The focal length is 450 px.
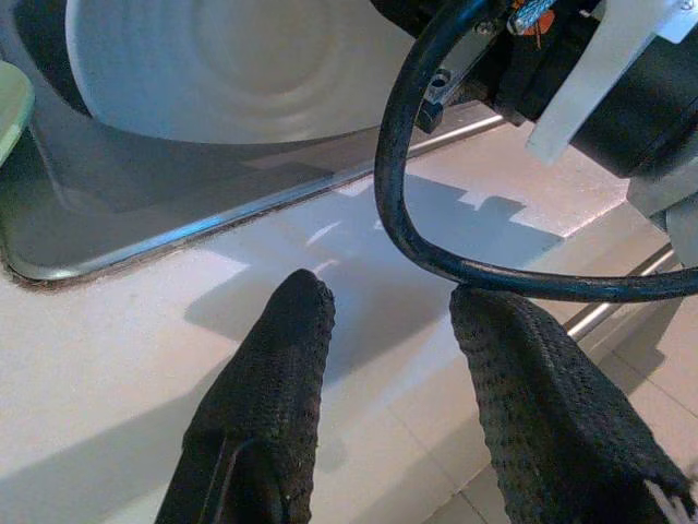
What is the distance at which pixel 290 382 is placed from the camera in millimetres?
67

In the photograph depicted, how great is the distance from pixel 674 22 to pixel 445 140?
118 millimetres

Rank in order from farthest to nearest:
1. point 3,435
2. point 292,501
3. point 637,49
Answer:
point 3,435, point 637,49, point 292,501

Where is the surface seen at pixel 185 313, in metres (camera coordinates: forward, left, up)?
(0.125, 0.048, -0.014)

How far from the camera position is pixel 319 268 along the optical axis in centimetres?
14.0

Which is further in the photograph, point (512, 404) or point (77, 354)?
point (77, 354)

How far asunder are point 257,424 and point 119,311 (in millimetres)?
82

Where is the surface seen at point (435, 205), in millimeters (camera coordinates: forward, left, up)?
(171, -31, 22)

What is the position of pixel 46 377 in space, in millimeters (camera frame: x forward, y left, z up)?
(111, 78, -29)

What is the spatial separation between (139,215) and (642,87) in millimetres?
146

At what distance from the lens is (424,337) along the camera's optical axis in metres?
0.132

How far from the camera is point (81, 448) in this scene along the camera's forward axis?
0.342ft

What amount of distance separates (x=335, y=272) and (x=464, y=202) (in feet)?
0.215

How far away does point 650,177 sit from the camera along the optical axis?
10.6 centimetres

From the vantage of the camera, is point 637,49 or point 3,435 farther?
point 3,435

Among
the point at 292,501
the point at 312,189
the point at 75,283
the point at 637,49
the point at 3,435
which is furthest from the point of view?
the point at 312,189

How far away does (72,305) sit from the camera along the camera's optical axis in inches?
4.83

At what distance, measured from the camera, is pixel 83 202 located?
154 mm

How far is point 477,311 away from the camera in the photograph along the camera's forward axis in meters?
0.087

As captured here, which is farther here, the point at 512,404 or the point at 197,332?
the point at 197,332

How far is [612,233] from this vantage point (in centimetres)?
19.5

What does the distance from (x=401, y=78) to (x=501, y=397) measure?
58 millimetres

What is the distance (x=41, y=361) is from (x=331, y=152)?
12.4 centimetres
